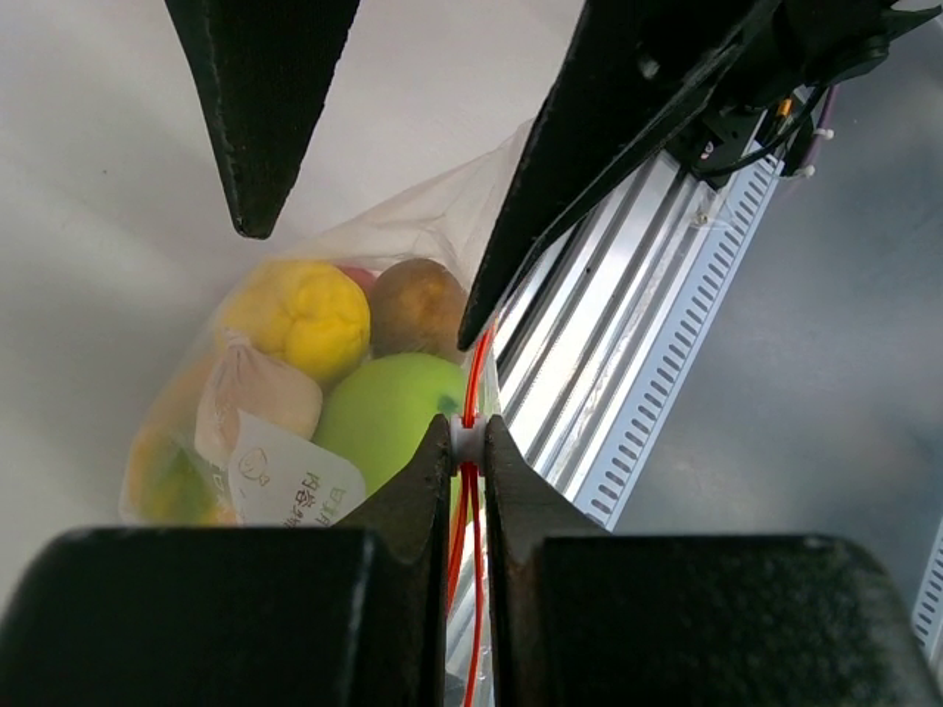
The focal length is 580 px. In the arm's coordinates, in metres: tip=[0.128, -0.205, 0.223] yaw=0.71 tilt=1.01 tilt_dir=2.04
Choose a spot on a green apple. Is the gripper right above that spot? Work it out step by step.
Green apple: pixel (388, 416)
Spot straight below the gripper: (401, 420)
Gap right in the image ≈ -0.004 m
Gap up in the image ≈ 0.002 m
Image right, in the arm's axes = (cos(yaw), sin(yaw)) = (cos(0.71), sin(0.71)) = (0.758, 0.652)
Image up, in the arm's axes = (-sin(yaw), cos(yaw)) = (-0.652, 0.758)
Move = gap right · image right + gap up · image up = -0.004 · (0.758, 0.652) + 0.002 · (-0.652, 0.758) = (-0.004, -0.001) m
Target = tip + move = (0.128, -0.205) + (-0.004, -0.001) = (0.124, -0.206) m
Distance to move = √((-0.004)² + (-0.001)²) = 0.004 m
Lined up (within 0.02 m)? 0.004 < 0.02, so yes
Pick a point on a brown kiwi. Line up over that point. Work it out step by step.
Brown kiwi: pixel (414, 305)
Spot straight below the gripper: (401, 420)
Gap right in the image ≈ 0.014 m
Gap up in the image ≈ 0.051 m
Image right, in the arm's axes = (cos(yaw), sin(yaw)) = (cos(0.71), sin(0.71)) = (0.758, 0.652)
Image up, in the arm's axes = (-sin(yaw), cos(yaw)) = (-0.652, 0.758)
Move = gap right · image right + gap up · image up = 0.014 · (0.758, 0.652) + 0.051 · (-0.652, 0.758) = (-0.023, 0.048) m
Target = tip + move = (0.128, -0.205) + (-0.023, 0.048) = (0.105, -0.157) m
Distance to move = √((-0.023)² + 0.048²) = 0.053 m
Lined up to begin with (within 0.02 m)? 0.053 ≥ 0.02, so no
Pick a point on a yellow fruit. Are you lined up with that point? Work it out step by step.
Yellow fruit: pixel (299, 317)
Spot straight below the gripper: (401, 420)
Gap right in the image ≈ -0.036 m
Gap up in the image ≈ 0.043 m
Image right, in the arm's axes = (cos(yaw), sin(yaw)) = (cos(0.71), sin(0.71)) = (0.758, 0.652)
Image up, in the arm's axes = (-sin(yaw), cos(yaw)) = (-0.652, 0.758)
Move = gap right · image right + gap up · image up = -0.036 · (0.758, 0.652) + 0.043 · (-0.652, 0.758) = (-0.055, 0.009) m
Target = tip + move = (0.128, -0.205) + (-0.055, 0.009) = (0.073, -0.196) m
Distance to move = √((-0.055)² + 0.009²) = 0.056 m
Lined up (within 0.02 m)? 0.056 ≥ 0.02, so no
